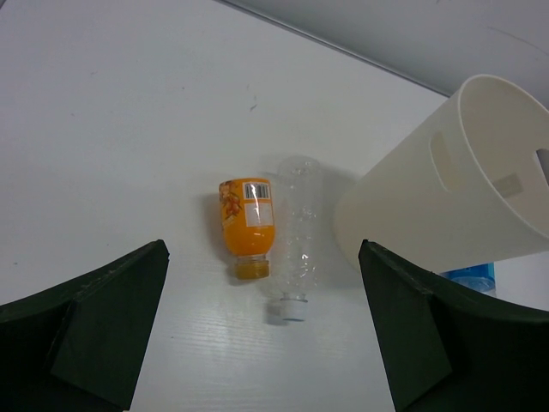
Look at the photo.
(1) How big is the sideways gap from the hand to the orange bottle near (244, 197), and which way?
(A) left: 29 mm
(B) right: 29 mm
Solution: (A) left: 29 mm
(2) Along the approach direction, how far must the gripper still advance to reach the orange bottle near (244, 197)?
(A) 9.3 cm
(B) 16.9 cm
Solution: (B) 16.9 cm
